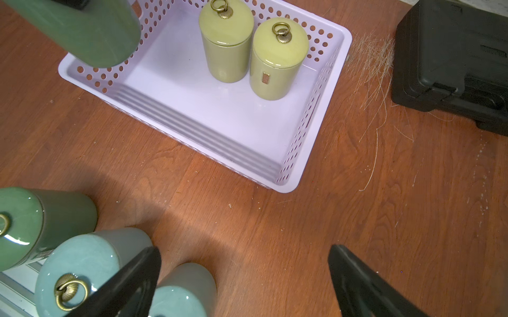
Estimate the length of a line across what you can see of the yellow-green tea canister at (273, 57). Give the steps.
True span: about 7.0 cm
Endpoints: (252, 47), (298, 69)
Span in pixels = sqrt((298 - 252)^2 + (69 - 47)^2) = 51 px
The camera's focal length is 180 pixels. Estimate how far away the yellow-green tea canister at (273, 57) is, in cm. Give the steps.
Depth = focal length * true span / span in pixels = 180 * 7.0 / 51 = 24.7 cm
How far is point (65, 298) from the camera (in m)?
0.157
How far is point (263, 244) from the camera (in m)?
0.264
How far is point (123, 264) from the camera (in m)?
0.185
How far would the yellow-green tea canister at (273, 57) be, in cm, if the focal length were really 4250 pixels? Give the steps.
Depth = focal length * true span / span in pixels = 4250 * 7.0 / 51 = 583.3 cm
